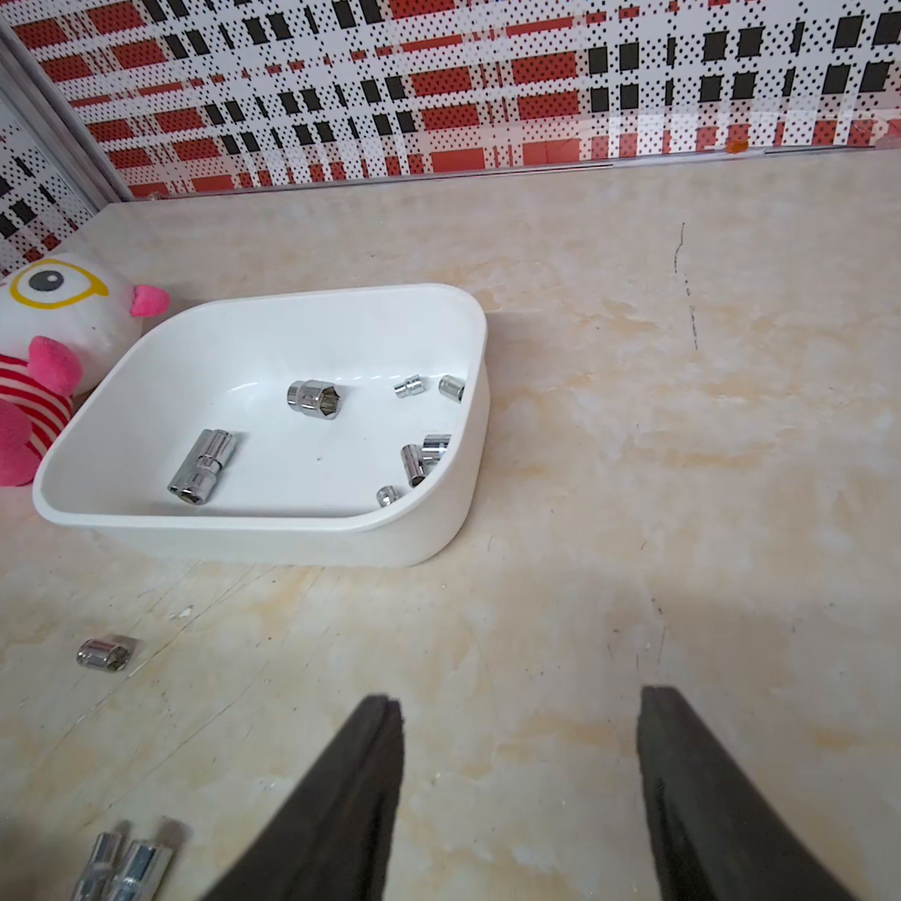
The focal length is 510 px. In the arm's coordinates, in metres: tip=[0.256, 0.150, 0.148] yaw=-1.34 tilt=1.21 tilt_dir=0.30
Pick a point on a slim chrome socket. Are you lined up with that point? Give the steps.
Slim chrome socket: at (196, 477)
Where the gripper would land if lowered vertically: (581, 839)
Offset right in the image: about -0.233 m
Offset up in the image: about 0.179 m
Image right, in the arm's axes = (cos(yaw), sin(yaw)) = (cos(-1.34), sin(-1.34)) = (0.229, -0.973)
Image up, in the arm's axes = (-sin(yaw), cos(yaw)) = (0.973, 0.229)
Move = offset right * image right + offset up * image up = -0.233 * (0.229, -0.973) + 0.179 * (0.973, 0.229) = (0.121, 0.268) m
Goal = tip + move = (0.256, 0.150) + (0.121, 0.268) = (0.377, 0.418) m
Distance to move = sqrt(0.121^2 + 0.268^2) = 0.294 m
Lined up (within 0.02 m)? 0.294 >= 0.02, so no
